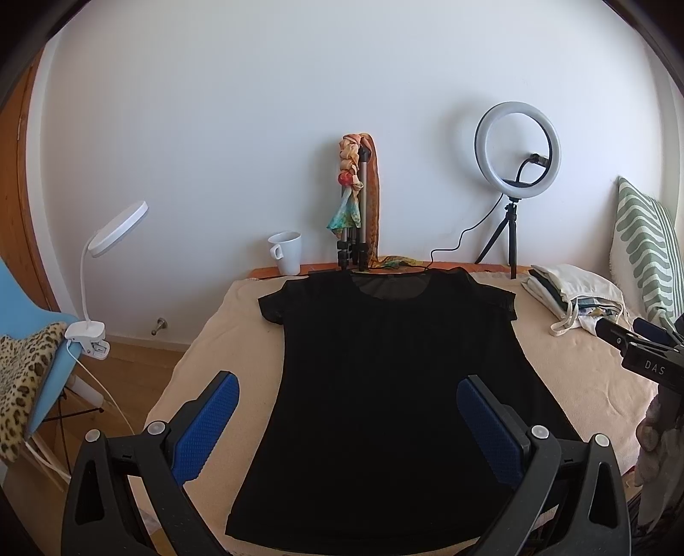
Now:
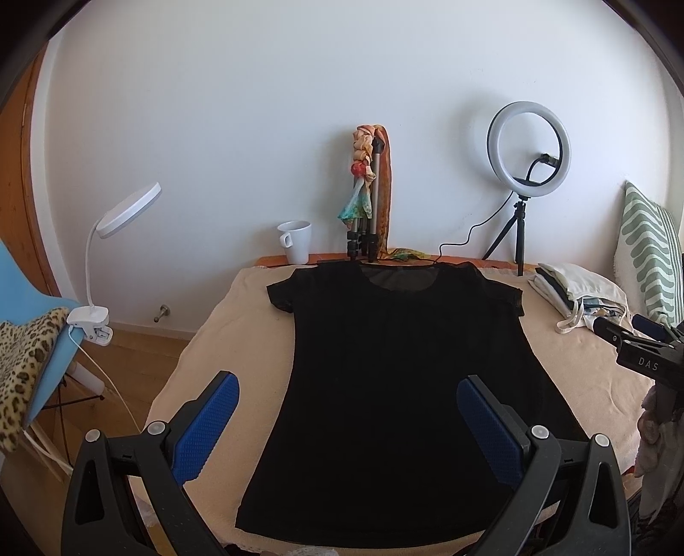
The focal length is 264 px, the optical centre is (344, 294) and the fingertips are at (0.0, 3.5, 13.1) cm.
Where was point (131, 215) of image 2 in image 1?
[121, 234]
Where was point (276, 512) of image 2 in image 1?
[265, 518]
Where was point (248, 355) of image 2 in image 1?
[241, 364]
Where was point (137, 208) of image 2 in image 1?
[127, 226]
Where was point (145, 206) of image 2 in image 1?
[134, 225]
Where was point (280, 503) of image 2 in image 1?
[269, 509]
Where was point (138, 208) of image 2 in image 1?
[127, 226]
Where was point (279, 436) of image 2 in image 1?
[270, 444]
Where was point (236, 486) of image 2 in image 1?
[228, 492]
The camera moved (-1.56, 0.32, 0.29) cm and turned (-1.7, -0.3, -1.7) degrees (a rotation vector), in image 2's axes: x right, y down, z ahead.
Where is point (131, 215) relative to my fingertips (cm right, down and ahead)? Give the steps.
Match in image 1: (121, 234)
Lens distortion: too large to triangulate
Depth by eye: about 18.9 cm
Right of the camera: about -21.2 cm
Down from the camera: about -7.8 cm
From the fingertips = (right, down, depth) - fingertips = (-21.2, -7.8, 18.9) - (0.0, 3.5, 13.1) = (-21.2, -11.3, 5.8) cm
If I closed now, would that point be between the fingertips? no
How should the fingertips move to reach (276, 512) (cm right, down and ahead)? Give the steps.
Match in image 1: (265, 518)
Lens distortion: too large to triangulate
Depth by eye: about 17.0 cm
Right of the camera: about -6.1 cm
Down from the camera: about 19.6 cm
From the fingertips = (right, down, depth) - fingertips = (-6.1, 19.6, 17.0) - (0.0, 3.5, 13.1) = (-6.1, 16.1, 3.9) cm
If I closed now, would that point be between the fingertips? no
